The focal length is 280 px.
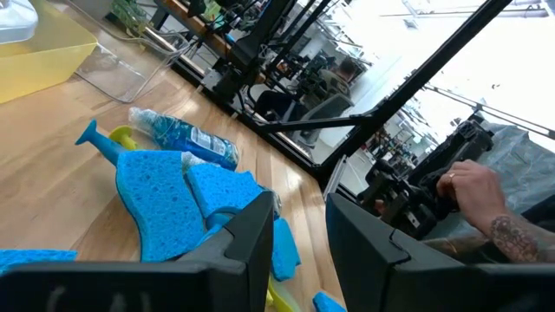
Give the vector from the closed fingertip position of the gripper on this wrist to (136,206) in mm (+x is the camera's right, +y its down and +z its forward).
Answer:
(-134, 23, 133)

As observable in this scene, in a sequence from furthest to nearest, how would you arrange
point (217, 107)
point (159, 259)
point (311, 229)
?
point (217, 107) > point (311, 229) > point (159, 259)

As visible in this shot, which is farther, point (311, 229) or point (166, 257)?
point (311, 229)

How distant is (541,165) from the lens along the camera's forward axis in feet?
5.548

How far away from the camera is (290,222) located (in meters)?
0.551

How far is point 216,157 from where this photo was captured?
1.433ft

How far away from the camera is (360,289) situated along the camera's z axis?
0.246ft

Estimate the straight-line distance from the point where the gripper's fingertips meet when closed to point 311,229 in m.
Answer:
0.503

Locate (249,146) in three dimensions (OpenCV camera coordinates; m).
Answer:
(-0.077, -0.029, 0.715)

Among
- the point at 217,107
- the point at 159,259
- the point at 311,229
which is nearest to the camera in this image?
the point at 159,259

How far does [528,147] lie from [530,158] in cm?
8.6

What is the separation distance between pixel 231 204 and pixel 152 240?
106 millimetres

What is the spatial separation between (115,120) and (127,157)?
200mm

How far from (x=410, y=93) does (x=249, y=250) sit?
30.89 inches

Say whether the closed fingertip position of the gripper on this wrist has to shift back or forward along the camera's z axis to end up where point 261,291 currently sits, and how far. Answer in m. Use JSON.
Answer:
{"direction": "back", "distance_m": 0.033}

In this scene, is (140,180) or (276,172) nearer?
(140,180)

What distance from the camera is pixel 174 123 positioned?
0.418 m

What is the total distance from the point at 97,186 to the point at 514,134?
8.100ft

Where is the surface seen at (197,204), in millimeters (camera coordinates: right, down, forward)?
(-90, 50, 308)

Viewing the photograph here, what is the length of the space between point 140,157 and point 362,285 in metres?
0.246

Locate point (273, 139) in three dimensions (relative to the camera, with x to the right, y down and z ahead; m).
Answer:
(-0.019, -0.056, 0.858)

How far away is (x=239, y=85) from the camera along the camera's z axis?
2.435 ft

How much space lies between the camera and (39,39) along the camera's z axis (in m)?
0.384

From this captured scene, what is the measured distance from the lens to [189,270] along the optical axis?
0.035m

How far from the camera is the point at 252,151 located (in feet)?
2.319

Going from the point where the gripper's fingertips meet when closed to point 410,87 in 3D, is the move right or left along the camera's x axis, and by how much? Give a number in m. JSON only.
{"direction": "right", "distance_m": 0.332}

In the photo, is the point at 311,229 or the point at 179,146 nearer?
the point at 179,146
